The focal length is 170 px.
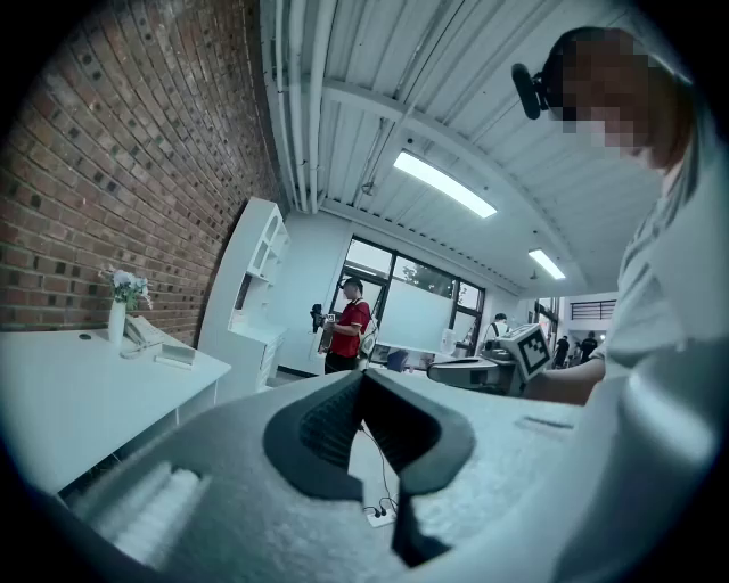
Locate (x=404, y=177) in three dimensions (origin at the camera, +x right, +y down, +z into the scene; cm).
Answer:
(50.6, -139.8, 191.5)

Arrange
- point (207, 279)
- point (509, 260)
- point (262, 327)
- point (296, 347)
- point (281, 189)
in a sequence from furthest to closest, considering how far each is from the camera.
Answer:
point (509, 260), point (296, 347), point (281, 189), point (262, 327), point (207, 279)

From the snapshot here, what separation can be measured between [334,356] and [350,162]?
2.293 meters

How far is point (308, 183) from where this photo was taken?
2003 millimetres

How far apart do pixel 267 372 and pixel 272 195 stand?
2.007 meters

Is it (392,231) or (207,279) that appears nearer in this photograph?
(207,279)

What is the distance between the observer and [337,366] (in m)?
1.625

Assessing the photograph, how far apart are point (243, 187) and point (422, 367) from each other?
401.8cm

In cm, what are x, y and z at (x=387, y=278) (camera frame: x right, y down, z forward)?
(44.3, -18.6, 325.6)

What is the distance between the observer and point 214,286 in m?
1.162

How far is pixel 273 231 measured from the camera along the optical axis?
1549 mm

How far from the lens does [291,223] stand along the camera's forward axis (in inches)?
102.12

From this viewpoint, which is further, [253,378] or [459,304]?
[459,304]

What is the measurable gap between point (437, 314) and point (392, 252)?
1.646m

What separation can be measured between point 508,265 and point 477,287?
945 mm

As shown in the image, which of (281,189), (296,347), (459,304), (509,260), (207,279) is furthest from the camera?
(459,304)

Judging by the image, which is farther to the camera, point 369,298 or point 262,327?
point 369,298

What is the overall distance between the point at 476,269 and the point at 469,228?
4.500ft

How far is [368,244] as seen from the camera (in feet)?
10.648

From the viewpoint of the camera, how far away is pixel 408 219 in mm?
2779

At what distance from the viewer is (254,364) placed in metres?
1.185

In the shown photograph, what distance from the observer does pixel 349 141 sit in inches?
61.79

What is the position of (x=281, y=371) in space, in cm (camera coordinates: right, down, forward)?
(-127.9, 129.9, 236.3)
